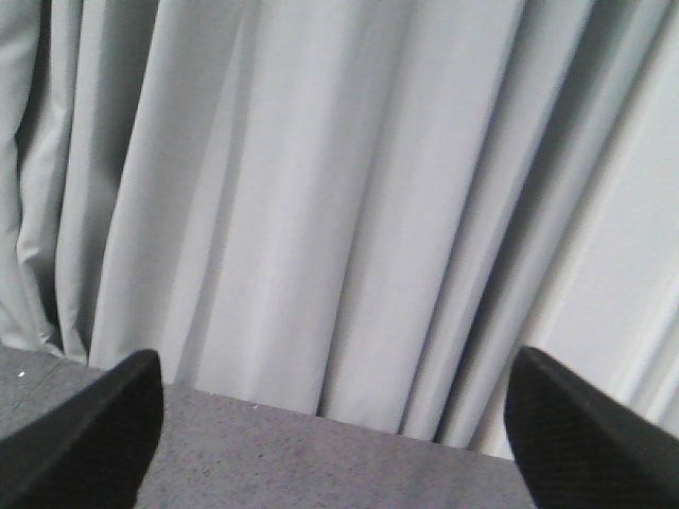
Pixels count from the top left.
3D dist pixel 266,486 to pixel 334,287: 22cm
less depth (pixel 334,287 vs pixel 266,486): pixel 266,486
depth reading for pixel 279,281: 61cm
